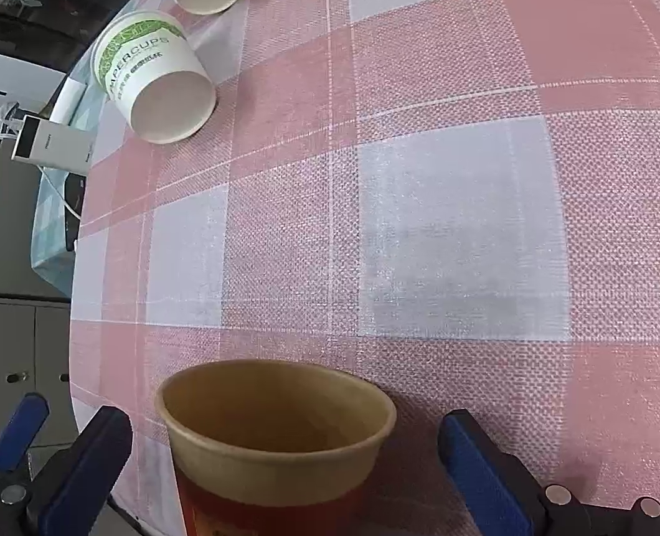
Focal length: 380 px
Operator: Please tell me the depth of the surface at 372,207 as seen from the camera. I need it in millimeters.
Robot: Looks like 148 millimeters.
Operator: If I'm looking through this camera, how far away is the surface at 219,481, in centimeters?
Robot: 7.7 centimeters from the camera.
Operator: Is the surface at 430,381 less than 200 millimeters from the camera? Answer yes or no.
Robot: Yes.
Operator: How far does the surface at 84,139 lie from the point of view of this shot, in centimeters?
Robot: 48.3 centimeters, roughly.
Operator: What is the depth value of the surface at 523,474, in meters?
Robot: Somewhere near 0.075 meters.
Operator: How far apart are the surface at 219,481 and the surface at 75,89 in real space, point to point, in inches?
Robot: Looks like 35.7 inches.
